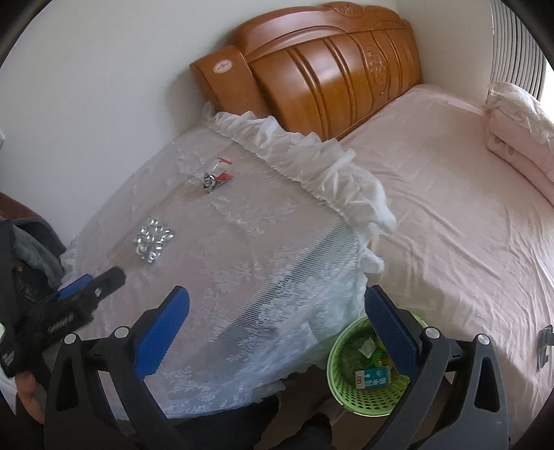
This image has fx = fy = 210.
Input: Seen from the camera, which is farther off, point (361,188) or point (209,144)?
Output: point (209,144)
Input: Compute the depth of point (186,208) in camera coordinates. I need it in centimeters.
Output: 36.0 cm
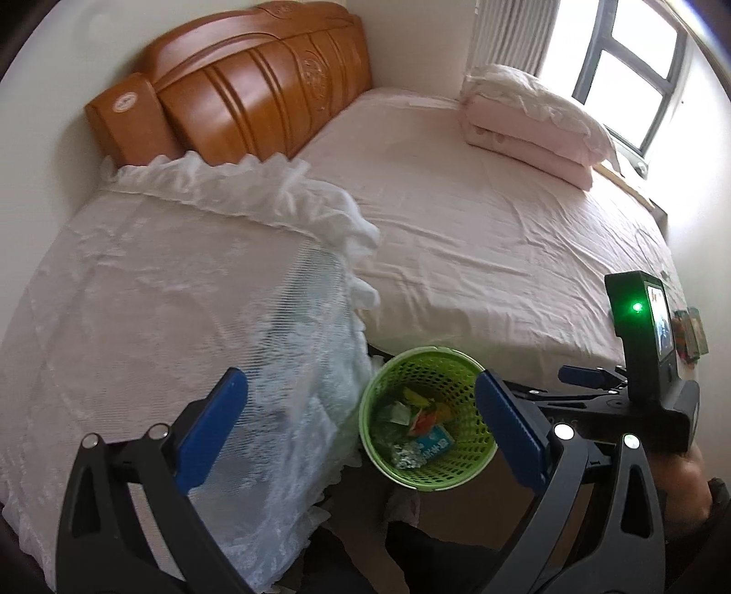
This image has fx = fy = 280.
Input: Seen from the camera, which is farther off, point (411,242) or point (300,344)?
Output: point (411,242)
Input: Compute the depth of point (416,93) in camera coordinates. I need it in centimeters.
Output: 129.4 cm
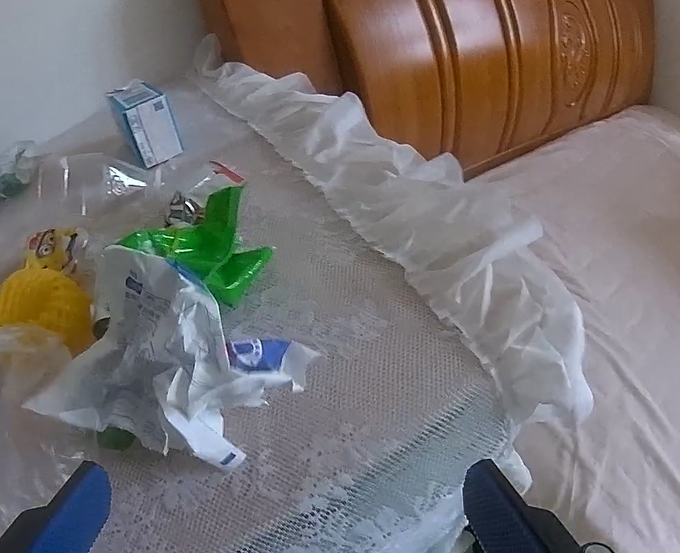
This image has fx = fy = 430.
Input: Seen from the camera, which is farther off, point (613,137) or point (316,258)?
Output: point (613,137)
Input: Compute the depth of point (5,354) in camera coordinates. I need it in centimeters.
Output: 16.1 cm
